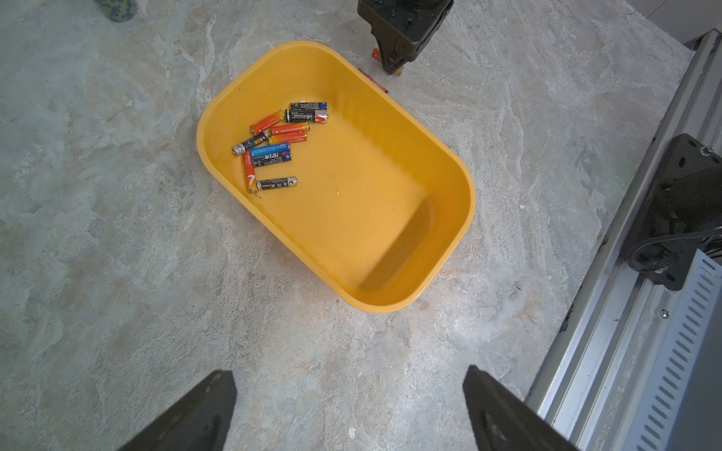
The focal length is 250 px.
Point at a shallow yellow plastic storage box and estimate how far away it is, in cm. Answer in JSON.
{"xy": [374, 217], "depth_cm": 28.2}
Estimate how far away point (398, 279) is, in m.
0.264
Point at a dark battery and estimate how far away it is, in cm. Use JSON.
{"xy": [317, 116], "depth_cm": 29.1}
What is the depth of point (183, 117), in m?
0.286
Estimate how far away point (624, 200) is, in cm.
32.3
